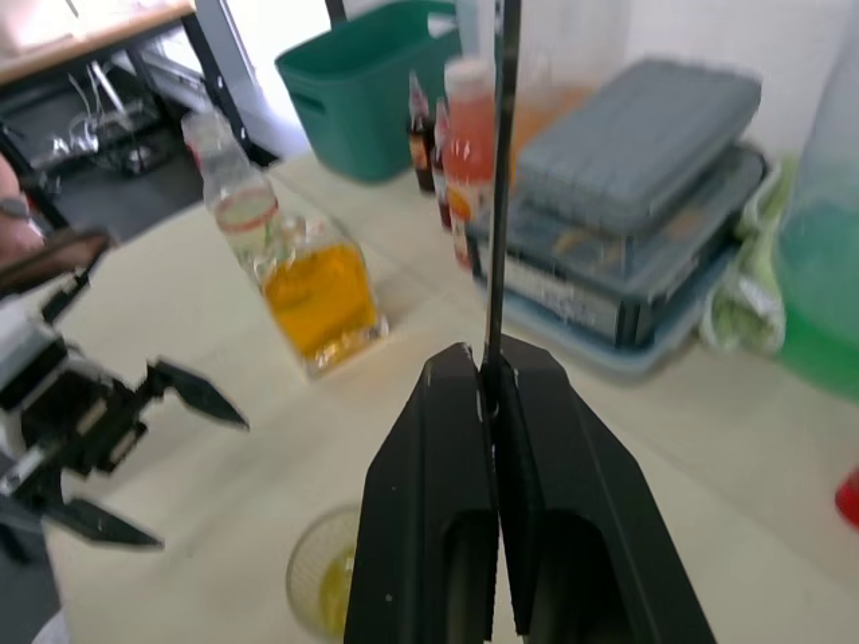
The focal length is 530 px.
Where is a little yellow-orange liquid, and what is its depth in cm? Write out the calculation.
Pixel: (317, 294)
Opposite edges: (281, 327), (368, 284)
Size in the image = sqrt((368 - 281)^2 + (327 - 284)^2) = 97 px
Physical size: about 8.1 cm
Depth = focal length * physical size / size in the image = 530 * 8.1 / 97 = 44.3 cm
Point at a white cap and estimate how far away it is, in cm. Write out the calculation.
Pixel: (470, 74)
Opposite edges: (469, 57), (469, 95)
Size in the image = 95 - 57 = 38 px
Physical size: about 3.2 cm
Depth = focal length * physical size / size in the image = 530 * 3.2 / 38 = 44.6 cm
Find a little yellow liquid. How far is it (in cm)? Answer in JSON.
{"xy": [336, 586], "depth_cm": 29.6}
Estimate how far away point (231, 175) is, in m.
0.46
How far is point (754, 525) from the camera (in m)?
0.34
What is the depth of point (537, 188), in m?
0.43
